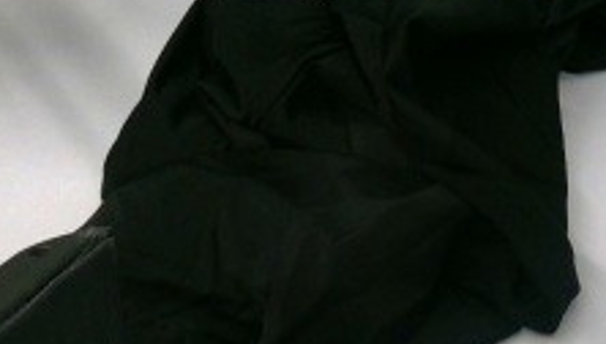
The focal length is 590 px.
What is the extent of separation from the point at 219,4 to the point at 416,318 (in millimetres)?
160

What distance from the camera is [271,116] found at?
230mm

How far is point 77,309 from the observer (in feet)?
0.26

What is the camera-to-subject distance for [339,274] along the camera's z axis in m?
0.19

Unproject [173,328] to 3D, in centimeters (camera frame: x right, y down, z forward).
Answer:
(-4.7, 5.7, 21.7)

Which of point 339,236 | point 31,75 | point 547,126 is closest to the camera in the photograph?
point 339,236

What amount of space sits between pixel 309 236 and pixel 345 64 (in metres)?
0.08

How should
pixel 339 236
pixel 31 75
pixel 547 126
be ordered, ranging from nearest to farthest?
pixel 339 236, pixel 547 126, pixel 31 75

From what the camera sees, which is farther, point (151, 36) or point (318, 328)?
point (151, 36)

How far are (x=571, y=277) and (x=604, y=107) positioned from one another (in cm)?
9.9

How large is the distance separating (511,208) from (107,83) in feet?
0.74

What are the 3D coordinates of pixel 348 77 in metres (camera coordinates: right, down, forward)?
(0.018, -0.036, 0.231)

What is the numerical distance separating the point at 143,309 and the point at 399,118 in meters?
0.12

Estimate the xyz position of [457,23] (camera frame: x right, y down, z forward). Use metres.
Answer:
(0.059, -0.056, 0.225)

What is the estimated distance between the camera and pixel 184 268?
0.21 metres

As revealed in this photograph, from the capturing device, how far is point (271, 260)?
19.4 centimetres

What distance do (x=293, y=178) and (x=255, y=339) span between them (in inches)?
2.33

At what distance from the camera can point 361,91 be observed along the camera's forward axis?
227 mm

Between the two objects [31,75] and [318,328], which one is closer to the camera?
[318,328]

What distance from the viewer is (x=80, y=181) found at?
0.29m

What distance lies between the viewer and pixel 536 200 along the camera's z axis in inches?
7.88

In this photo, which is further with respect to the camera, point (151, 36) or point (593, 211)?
point (151, 36)

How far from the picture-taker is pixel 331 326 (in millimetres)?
190
